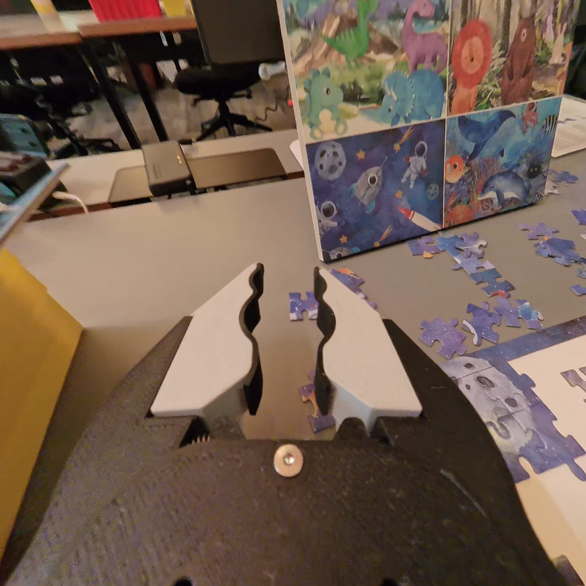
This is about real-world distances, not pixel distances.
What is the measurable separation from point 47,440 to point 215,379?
19.3 centimetres

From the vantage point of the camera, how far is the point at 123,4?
1050 mm

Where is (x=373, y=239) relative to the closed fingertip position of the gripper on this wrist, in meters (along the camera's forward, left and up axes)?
(0.114, -0.087, 0.043)

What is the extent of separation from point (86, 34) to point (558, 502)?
5.921 ft

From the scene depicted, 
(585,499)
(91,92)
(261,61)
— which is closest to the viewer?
(585,499)

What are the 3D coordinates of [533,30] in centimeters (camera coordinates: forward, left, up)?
(23.9, -23.4, 25.5)

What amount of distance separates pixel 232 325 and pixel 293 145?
43.8 centimetres

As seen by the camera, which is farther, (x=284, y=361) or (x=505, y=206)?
(x=505, y=206)

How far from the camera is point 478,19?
0.223 metres

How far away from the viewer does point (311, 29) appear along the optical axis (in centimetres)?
19.2

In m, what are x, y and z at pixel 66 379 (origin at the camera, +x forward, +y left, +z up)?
(0.196, 0.180, -0.069)

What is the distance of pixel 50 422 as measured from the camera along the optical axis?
0.177 metres

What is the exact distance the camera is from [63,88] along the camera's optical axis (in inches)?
57.43

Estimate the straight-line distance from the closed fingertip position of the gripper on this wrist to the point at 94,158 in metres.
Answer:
0.509

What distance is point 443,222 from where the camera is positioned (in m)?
0.285

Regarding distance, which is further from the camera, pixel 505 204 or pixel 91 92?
pixel 91 92

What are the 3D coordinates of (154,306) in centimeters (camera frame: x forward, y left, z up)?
(23.8, 13.4, -1.3)

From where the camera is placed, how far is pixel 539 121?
275 millimetres

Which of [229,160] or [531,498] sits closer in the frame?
[531,498]

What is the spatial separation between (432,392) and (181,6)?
5.576ft

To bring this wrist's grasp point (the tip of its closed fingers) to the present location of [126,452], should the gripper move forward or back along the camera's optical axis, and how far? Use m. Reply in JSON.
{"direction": "back", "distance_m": 0.098}

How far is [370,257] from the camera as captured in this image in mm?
270

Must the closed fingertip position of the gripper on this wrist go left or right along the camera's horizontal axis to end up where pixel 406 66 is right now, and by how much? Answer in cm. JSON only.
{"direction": "right", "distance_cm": 10.1}

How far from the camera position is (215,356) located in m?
0.078

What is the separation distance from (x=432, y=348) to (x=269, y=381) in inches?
5.40

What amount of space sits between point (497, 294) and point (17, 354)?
14.87 inches

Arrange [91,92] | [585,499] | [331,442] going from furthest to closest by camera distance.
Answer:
[91,92], [585,499], [331,442]
